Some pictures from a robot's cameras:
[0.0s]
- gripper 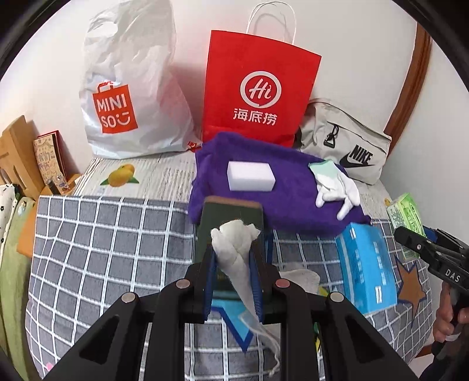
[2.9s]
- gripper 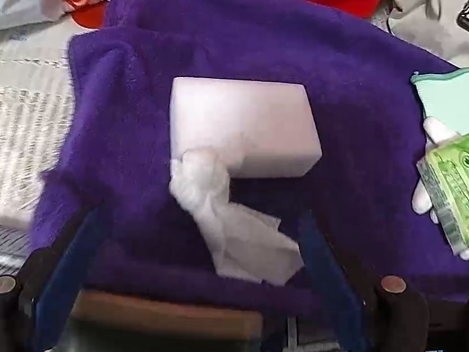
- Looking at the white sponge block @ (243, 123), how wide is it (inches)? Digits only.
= 2.1
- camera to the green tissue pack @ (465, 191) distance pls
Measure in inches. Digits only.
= 7.1
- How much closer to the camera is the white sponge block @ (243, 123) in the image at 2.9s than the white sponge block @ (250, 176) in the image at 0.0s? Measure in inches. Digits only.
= 5.1
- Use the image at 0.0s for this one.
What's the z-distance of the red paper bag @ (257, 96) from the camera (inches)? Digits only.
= 12.7
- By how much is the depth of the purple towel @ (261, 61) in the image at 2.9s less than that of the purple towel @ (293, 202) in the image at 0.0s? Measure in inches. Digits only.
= 3.4
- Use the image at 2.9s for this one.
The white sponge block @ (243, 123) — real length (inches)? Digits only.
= 3.2
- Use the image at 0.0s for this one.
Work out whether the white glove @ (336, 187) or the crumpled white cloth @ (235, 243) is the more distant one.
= white glove
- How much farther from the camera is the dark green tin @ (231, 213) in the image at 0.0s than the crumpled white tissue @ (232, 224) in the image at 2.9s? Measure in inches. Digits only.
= 2.4
